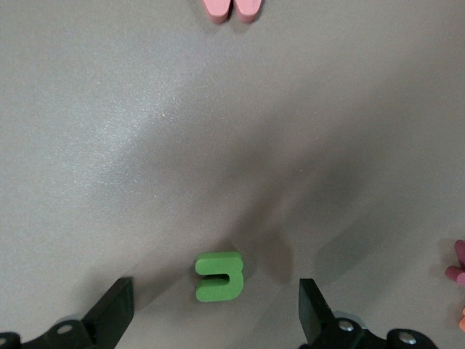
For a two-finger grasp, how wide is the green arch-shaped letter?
2.3 centimeters
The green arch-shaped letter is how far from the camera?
14.8 centimeters
